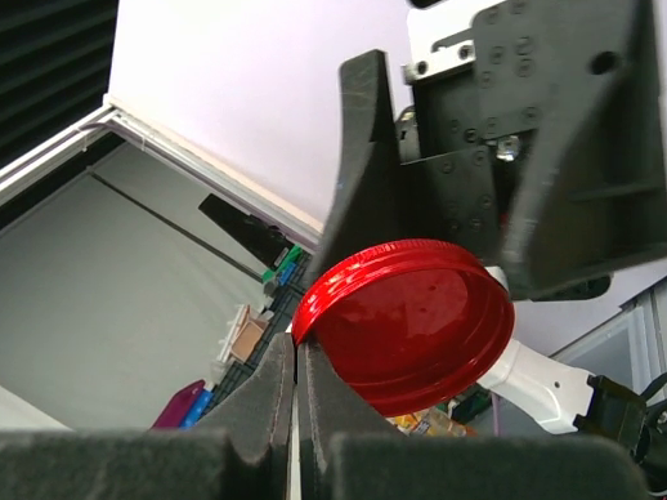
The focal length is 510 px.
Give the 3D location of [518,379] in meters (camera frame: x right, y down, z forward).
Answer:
(0.190, 0.134, 0.526)

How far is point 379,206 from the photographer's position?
0.677 ft

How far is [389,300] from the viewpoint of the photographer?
0.484 feet

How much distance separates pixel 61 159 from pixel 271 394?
2.821ft

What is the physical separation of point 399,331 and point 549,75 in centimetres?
9.8

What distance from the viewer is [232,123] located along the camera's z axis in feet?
2.789

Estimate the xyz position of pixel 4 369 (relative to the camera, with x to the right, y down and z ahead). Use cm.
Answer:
(-163.3, 58.9, 237.0)

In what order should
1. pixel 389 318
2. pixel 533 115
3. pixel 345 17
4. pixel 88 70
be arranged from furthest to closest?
pixel 88 70 → pixel 345 17 → pixel 533 115 → pixel 389 318

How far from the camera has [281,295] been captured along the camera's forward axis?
9.992 ft

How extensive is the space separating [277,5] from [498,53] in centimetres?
58.8

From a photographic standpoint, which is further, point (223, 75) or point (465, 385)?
point (223, 75)

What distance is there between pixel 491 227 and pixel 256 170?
0.726 meters

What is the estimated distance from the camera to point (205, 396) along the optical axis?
240.5 centimetres

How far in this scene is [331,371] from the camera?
0.107 meters

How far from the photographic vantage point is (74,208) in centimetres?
312.0

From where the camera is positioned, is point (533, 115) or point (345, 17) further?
point (345, 17)

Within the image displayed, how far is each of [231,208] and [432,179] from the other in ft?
2.592

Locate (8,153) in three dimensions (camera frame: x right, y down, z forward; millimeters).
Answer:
(-1684, -499, 2533)

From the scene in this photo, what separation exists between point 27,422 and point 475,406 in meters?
2.083

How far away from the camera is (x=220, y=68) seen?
794 millimetres

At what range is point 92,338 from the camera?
266.0cm

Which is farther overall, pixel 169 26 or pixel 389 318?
pixel 169 26

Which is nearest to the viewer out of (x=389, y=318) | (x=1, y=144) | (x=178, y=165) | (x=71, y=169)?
(x=389, y=318)
